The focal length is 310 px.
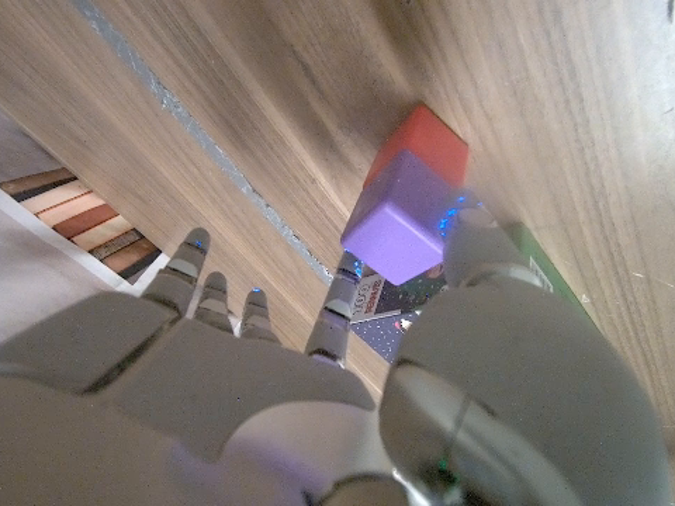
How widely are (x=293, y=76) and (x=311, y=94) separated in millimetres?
15

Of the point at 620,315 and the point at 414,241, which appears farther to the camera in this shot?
the point at 620,315

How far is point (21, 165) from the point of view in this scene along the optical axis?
1.172 ft

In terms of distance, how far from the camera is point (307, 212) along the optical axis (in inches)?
11.19

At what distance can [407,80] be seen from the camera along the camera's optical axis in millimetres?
180

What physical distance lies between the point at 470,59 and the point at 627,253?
0.15 metres

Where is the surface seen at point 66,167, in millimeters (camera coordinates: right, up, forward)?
(-353, 102, 386)

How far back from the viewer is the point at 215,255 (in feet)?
1.32

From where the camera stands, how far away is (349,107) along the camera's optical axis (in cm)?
20.2

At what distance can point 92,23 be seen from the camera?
22.2cm

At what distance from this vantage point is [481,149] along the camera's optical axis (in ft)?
0.63

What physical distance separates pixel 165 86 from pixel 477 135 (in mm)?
227

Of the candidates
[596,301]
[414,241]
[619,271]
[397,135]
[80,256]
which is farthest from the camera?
[80,256]

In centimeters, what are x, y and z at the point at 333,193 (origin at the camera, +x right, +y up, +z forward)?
(-0.4, 4.4, 25.7)

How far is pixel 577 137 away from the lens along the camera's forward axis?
173 millimetres

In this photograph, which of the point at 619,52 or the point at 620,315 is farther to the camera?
the point at 620,315

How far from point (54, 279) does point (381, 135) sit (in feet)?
1.40

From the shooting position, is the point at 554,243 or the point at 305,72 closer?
the point at 305,72

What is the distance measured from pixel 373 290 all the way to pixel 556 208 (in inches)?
5.70

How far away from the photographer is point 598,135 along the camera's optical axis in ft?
0.56

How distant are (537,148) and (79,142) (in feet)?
1.42

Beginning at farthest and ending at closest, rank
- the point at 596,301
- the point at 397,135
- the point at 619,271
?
the point at 596,301, the point at 619,271, the point at 397,135

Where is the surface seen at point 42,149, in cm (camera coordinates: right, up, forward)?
(-37.5, 12.1, 37.5)
